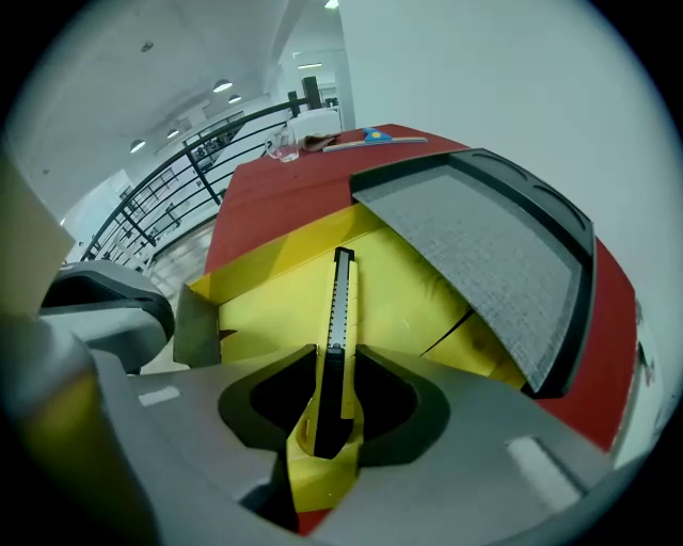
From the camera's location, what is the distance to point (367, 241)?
18.9cm

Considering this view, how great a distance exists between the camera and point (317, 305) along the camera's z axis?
0.154 m

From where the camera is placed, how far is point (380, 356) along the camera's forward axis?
8.0 cm

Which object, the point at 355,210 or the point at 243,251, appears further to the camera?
the point at 243,251

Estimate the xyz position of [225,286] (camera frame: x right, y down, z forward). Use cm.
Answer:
(-13.0, 1.6, 15.8)

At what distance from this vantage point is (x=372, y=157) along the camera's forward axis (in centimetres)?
37.1

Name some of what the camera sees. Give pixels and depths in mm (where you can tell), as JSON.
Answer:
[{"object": "open yellow box", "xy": [268, 283], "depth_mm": 177}, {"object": "black railing", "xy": [161, 193]}, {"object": "red table", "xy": [279, 187], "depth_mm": 339}]

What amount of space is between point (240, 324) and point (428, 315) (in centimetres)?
18.6

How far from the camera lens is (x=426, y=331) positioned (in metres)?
0.122

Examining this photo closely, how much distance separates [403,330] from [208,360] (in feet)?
0.592

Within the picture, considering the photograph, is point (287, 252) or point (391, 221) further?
point (287, 252)

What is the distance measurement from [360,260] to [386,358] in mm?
114

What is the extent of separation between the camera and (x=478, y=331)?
109 millimetres

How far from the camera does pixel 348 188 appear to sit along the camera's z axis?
28.5 centimetres

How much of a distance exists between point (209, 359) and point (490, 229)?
271 millimetres

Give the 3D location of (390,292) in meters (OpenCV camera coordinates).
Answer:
(0.045, 0.020, 0.148)

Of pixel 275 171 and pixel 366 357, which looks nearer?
pixel 366 357

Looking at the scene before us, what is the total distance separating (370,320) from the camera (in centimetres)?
13.7
